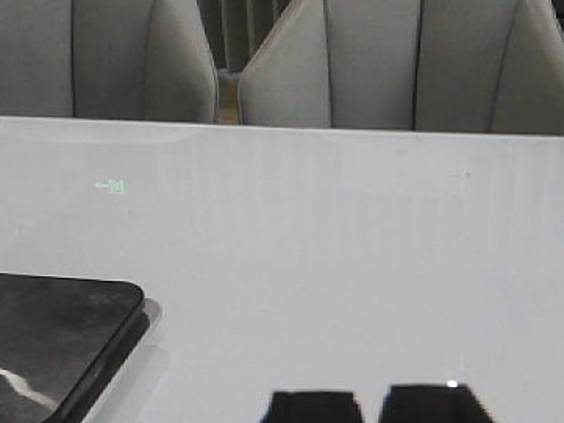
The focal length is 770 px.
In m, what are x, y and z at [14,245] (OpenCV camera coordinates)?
(-0.206, 0.027, 0.622)

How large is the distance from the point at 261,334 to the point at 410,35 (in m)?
0.745

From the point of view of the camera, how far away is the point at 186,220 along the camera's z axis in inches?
25.73

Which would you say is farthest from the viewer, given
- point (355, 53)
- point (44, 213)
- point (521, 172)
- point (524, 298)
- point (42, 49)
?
point (42, 49)

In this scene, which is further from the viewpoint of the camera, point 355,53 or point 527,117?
point 355,53

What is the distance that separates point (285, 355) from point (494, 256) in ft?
0.652

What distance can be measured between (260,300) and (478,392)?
0.549 ft

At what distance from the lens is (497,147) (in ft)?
2.611

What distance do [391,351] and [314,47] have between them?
725 millimetres

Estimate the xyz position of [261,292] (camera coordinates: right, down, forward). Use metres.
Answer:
(-0.014, 0.057, 0.537)

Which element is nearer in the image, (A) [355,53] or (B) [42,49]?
(A) [355,53]

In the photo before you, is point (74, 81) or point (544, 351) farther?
point (74, 81)

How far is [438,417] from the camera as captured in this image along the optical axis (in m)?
0.105

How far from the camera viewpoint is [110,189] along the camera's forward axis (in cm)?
72.7

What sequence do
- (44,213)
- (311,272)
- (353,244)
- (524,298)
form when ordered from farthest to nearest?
(44,213) → (353,244) → (311,272) → (524,298)

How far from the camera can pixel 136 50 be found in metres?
1.164

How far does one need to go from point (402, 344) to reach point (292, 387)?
7.9cm

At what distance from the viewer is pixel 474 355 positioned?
456mm

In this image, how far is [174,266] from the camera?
58.0 centimetres

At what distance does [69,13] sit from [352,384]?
3.102 ft

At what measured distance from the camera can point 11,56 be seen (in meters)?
1.203

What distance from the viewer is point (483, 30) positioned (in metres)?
1.063

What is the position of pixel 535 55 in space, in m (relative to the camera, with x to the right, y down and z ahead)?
(0.333, -0.206, 0.997)
